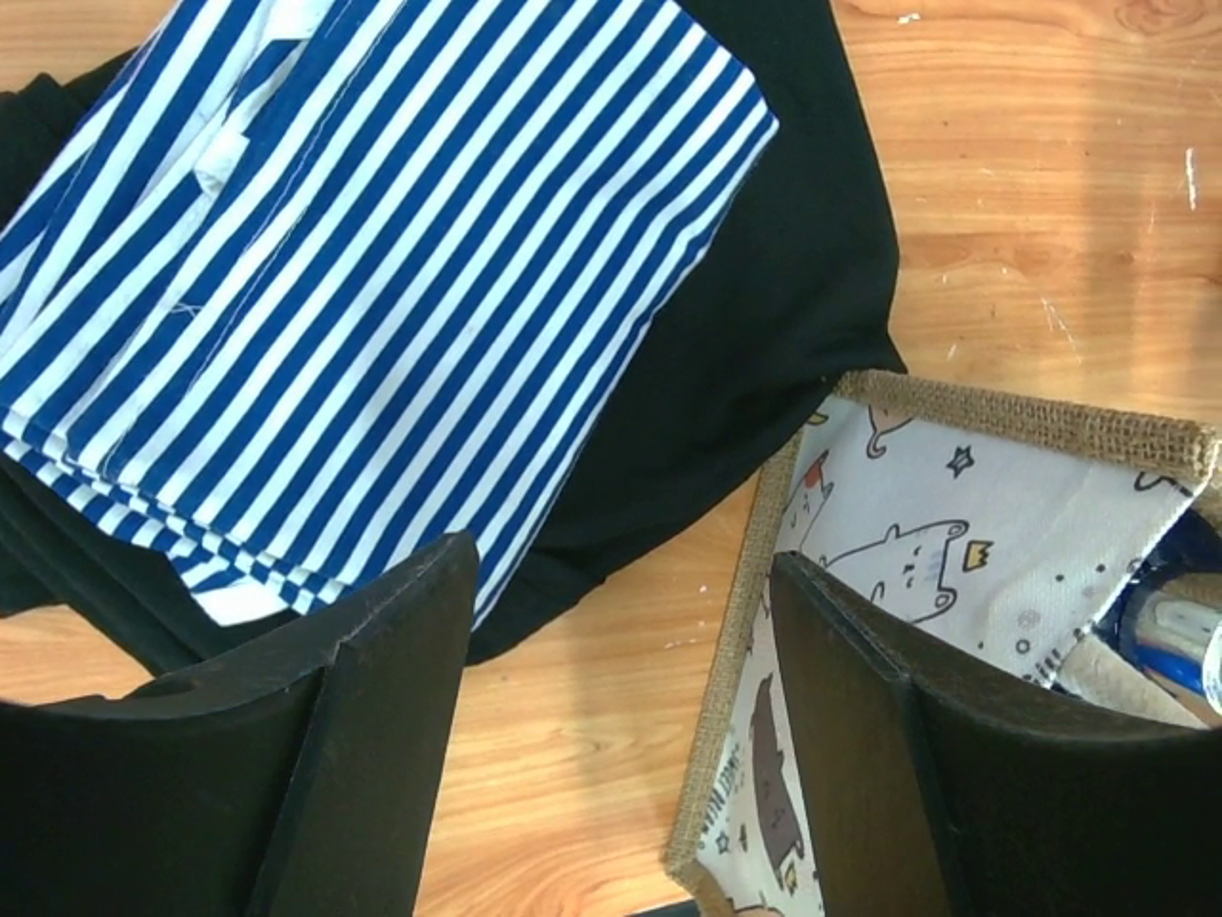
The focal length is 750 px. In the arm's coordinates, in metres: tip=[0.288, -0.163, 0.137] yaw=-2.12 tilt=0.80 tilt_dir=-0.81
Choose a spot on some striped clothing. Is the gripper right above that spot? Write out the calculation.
Striped clothing: pixel (337, 276)
Going straight down, the gripper lands at: (553, 497)
Gap right in the image ≈ -0.061 m
Gap up in the image ≈ 0.063 m
Image right, in the arm's axes = (cos(yaw), sin(yaw)) = (cos(-2.12), sin(-2.12)) = (-0.522, -0.853)
Image up, in the arm's axes = (-sin(yaw), cos(yaw)) = (0.853, -0.522)
Move = gap right * image right + gap up * image up = -0.061 * (-0.522, -0.853) + 0.063 * (0.853, -0.522) = (0.086, 0.019) m
Goal = tip + move = (0.288, -0.163) + (0.086, 0.019) = (0.374, -0.144) m
Distance to move = sqrt(0.086^2 + 0.019^2) = 0.088 m
Lined up (within 0.02 m)? 0.088 >= 0.02, so no
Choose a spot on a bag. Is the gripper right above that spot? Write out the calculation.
Bag: pixel (990, 516)
Going straight down, the gripper lands at: (553, 497)
Gap right in the image ≈ 0.097 m
Gap up in the image ≈ 0.004 m
Image right, in the arm's axes = (cos(yaw), sin(yaw)) = (cos(-2.12), sin(-2.12)) = (-0.522, -0.853)
Image up, in the arm's axes = (-sin(yaw), cos(yaw)) = (0.853, -0.522)
Move = gap right * image right + gap up * image up = 0.097 * (-0.522, -0.853) + 0.004 * (0.853, -0.522) = (-0.047, -0.085) m
Goal = tip + move = (0.288, -0.163) + (-0.047, -0.085) = (0.241, -0.248) m
Distance to move = sqrt((-0.047)^2 + (-0.085)^2) = 0.097 m
Lined up (within 0.02 m)? 0.097 >= 0.02, so no
